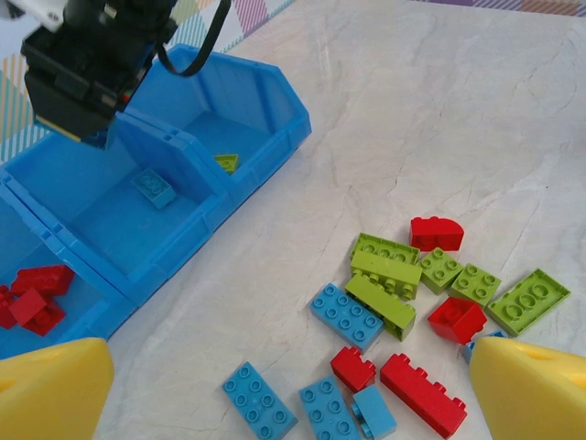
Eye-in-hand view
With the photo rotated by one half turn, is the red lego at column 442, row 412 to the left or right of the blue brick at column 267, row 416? left
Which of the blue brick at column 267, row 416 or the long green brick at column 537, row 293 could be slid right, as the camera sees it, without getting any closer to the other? the long green brick
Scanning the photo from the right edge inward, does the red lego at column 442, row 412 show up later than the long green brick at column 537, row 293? yes
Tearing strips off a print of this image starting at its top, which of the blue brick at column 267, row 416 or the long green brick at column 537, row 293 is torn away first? the long green brick
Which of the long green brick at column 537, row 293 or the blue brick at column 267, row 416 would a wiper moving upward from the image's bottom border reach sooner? the blue brick
